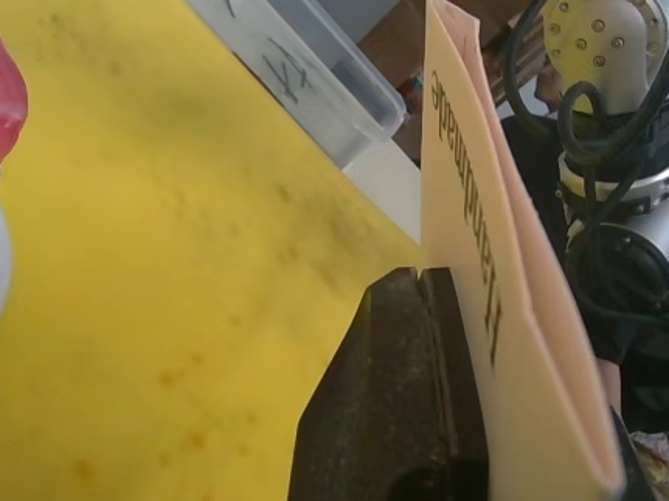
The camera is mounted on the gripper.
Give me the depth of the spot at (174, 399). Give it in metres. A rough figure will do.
About 0.22m from the camera.
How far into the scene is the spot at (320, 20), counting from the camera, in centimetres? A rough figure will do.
Roughly 55cm.
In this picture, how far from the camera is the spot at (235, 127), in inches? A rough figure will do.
15in.
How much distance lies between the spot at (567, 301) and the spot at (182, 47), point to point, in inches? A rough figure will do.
~15in
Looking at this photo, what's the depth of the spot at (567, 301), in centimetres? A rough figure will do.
Its depth is about 6cm.
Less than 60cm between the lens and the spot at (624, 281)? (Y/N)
Y
